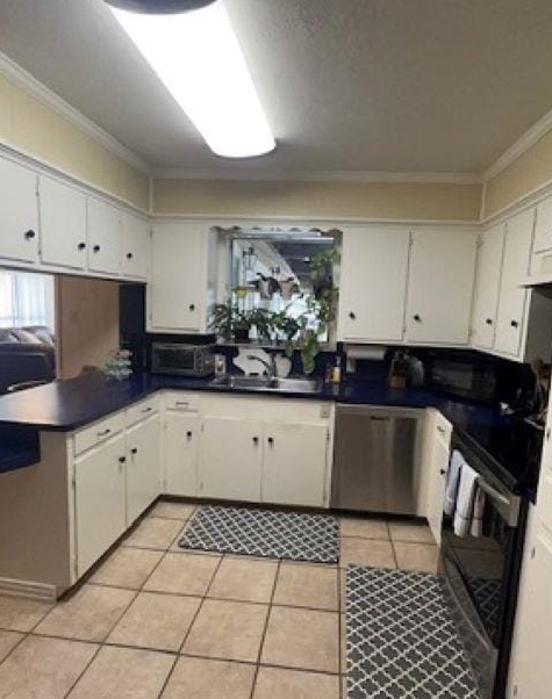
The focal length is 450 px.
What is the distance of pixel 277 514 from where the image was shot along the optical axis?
3197mm

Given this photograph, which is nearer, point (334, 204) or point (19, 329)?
point (334, 204)

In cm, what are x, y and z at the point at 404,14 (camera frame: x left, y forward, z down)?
(-44, 156, -114)

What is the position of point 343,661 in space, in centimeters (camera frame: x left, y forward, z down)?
(-29, 188, 133)

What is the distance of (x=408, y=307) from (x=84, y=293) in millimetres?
2488

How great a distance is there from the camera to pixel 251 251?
12.9 ft

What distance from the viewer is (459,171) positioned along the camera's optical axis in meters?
3.13

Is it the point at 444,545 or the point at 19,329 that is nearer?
the point at 444,545

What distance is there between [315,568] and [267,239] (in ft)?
8.32

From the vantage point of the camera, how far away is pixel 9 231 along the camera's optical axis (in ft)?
7.07

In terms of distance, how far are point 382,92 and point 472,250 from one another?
1521 mm

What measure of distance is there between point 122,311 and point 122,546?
1.78 meters

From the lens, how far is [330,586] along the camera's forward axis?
7.89ft

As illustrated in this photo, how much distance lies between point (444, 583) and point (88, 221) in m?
2.87

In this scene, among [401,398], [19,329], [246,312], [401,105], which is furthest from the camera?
[19,329]

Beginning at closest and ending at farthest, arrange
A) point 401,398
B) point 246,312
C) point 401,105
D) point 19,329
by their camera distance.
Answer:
point 401,105 → point 401,398 → point 246,312 → point 19,329

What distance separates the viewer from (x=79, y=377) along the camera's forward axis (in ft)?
11.4

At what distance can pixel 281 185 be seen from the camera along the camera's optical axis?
3.42 metres

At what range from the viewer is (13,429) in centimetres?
220

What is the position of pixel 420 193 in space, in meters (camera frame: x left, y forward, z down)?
(-1.05, 3.26, -1.13)

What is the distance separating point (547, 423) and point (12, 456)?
2163mm

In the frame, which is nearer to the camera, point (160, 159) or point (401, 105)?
point (401, 105)

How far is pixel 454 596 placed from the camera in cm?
214
